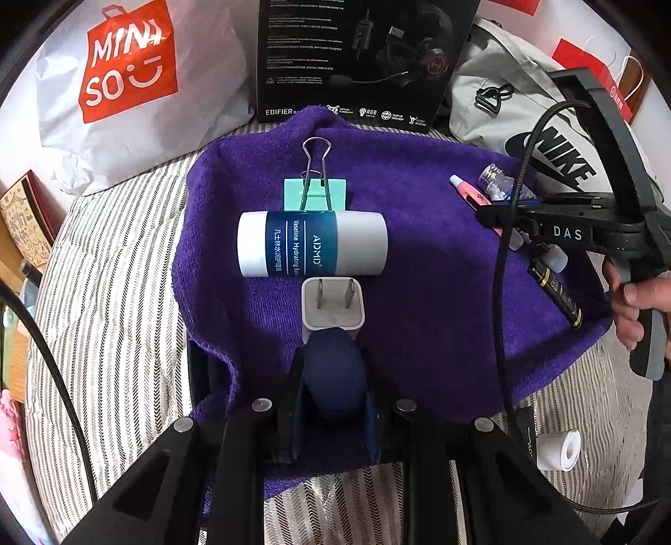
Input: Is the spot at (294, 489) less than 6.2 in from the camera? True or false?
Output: true
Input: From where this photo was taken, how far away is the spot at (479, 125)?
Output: 9.0 in
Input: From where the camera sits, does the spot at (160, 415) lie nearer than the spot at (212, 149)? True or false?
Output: true
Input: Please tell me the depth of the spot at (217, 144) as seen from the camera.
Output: 6.0 in
